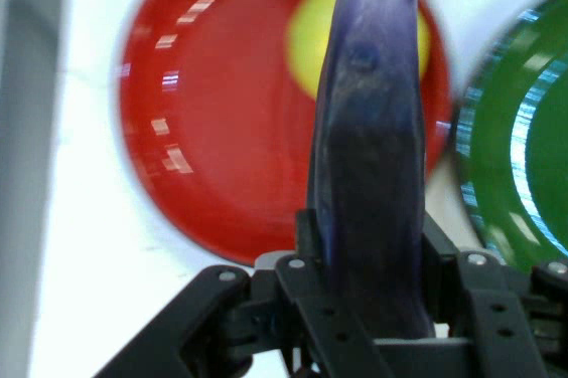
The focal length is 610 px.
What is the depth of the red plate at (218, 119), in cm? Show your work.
Real span ≈ 14.1 cm
Edges: (124, 62), (307, 95)
Span in pixels = √((307 - 124)² + (95 - 62)²) = 186 px
Depth = focal length × real span / span in pixels = 610 × 14.1 / 186 = 46.2 cm
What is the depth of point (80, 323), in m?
0.510
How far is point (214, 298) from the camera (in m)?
0.126
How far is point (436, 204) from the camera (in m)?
0.403
